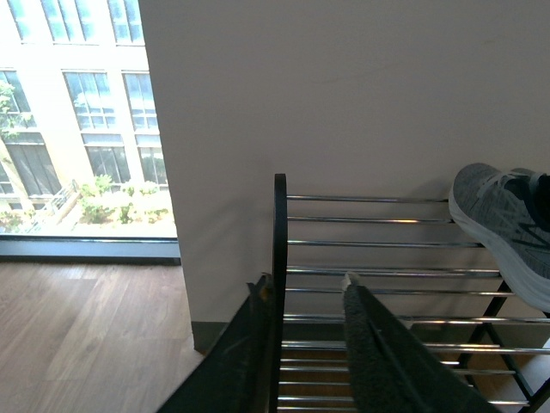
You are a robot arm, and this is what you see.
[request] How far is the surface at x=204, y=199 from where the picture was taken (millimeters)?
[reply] It's roughly 607 millimeters from the lens.
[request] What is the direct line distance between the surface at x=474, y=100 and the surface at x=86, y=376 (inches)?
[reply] I get 38.5 inches.
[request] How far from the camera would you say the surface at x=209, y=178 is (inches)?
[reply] About 23.0 inches.
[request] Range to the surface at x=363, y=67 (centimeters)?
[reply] The camera is 47.7 centimeters from the surface at x=363, y=67.
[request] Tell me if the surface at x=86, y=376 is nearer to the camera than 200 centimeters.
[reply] Yep.
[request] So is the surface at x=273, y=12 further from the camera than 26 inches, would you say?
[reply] Nope.
